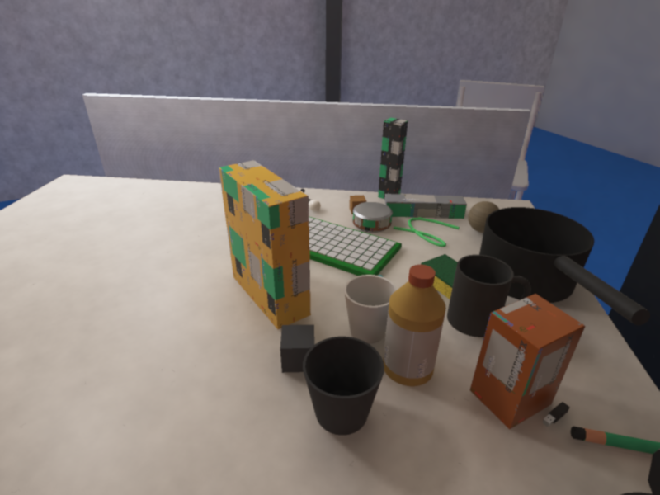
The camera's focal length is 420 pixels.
I'd like the distance from the camera to the box at (392, 156). 0.972 m
Does the gap between the lens and the cup at (366, 316) exceed 0.27 m? Write 1 for yes and 0 for no. 1
What's the camera's distance to the mug at (479, 295)? 0.586 m
